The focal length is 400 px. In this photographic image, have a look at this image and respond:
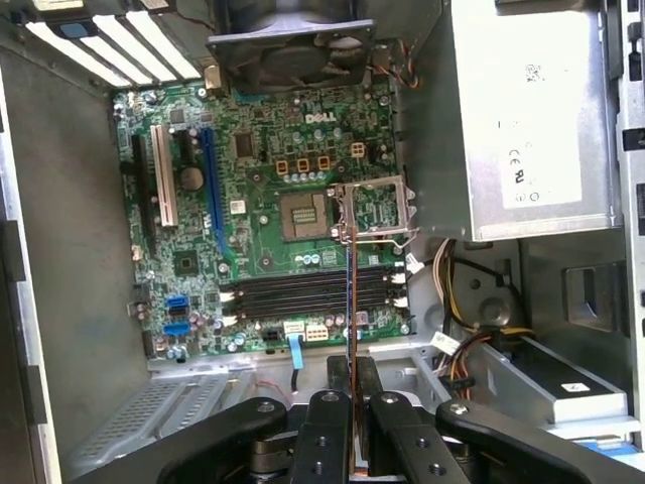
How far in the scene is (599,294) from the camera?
0.707 feet

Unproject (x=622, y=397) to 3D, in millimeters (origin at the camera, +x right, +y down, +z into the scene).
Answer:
(164, 83, 216)

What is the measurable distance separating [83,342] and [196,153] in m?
0.175

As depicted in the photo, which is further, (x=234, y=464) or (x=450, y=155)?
(x=450, y=155)

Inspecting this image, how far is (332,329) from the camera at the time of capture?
0.358 meters

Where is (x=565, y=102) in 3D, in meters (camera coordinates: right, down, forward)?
(0.128, -0.076, 0.208)

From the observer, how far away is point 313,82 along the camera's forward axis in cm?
28.9

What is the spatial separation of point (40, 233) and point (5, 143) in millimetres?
69

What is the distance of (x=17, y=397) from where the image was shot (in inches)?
8.04

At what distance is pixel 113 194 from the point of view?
0.339 metres

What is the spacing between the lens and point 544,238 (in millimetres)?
316

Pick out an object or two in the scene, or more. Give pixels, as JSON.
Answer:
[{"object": "ram", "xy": [350, 303]}]

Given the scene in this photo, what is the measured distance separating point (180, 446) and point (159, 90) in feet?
1.096

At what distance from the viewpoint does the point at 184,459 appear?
0.087 meters

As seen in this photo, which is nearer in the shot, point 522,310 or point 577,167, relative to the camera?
point 577,167

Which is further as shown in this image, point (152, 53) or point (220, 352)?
point (220, 352)

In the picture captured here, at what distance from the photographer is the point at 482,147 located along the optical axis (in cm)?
20.9

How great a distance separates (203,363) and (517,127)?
32.1 centimetres
